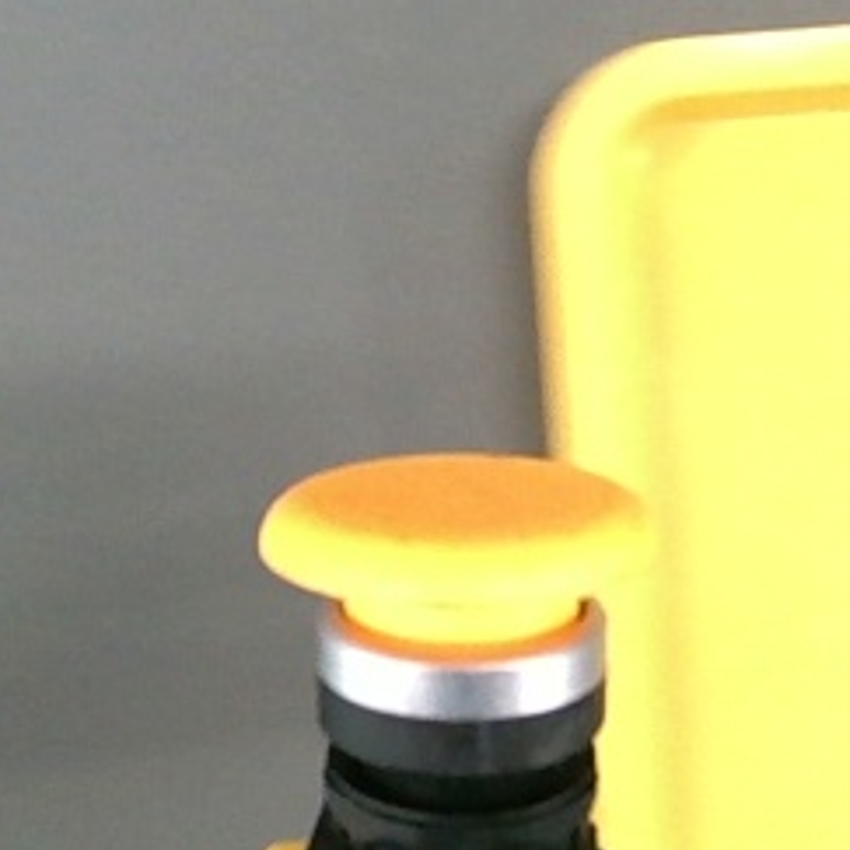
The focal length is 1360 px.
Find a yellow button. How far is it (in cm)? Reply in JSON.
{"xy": [452, 554], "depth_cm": 12.5}
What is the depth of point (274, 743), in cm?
44.9
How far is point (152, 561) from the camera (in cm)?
42.5
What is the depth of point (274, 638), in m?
0.435
